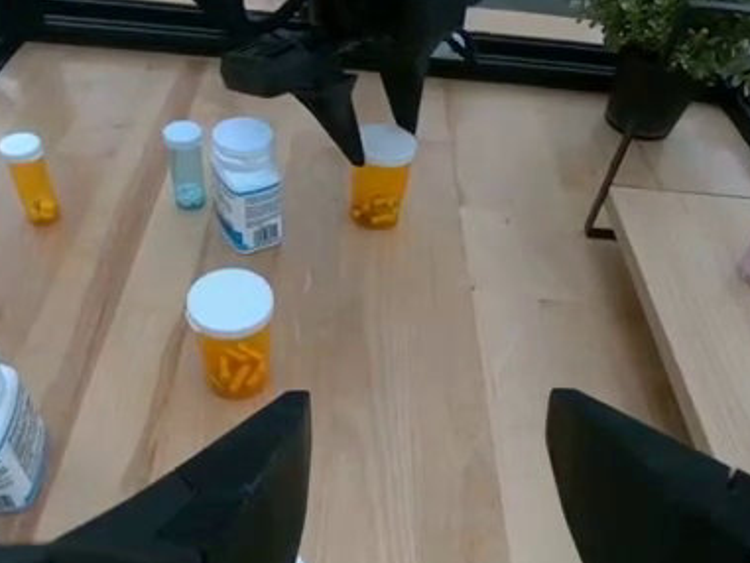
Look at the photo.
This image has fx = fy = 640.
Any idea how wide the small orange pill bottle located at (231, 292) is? roughly 3.7 centimetres
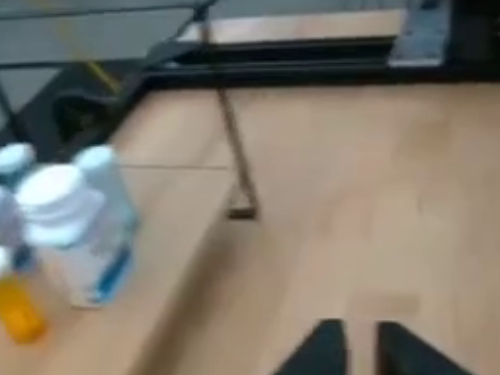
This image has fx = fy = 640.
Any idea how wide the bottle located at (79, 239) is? roughly 5.0 centimetres
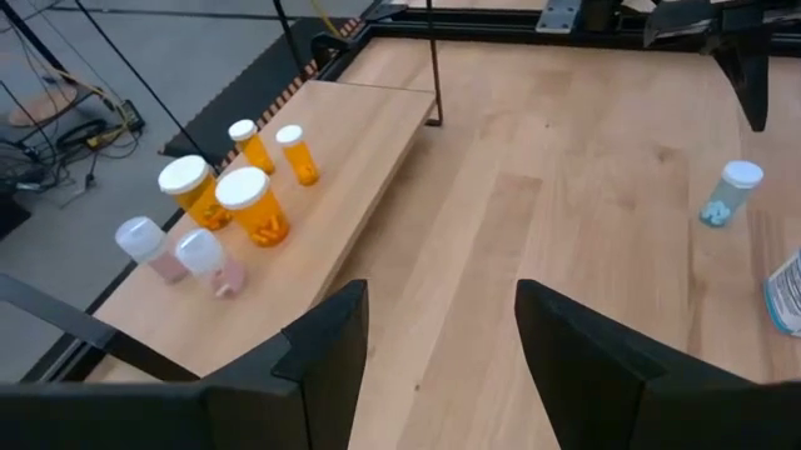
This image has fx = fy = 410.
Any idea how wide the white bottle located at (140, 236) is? roughly 3.0 centimetres
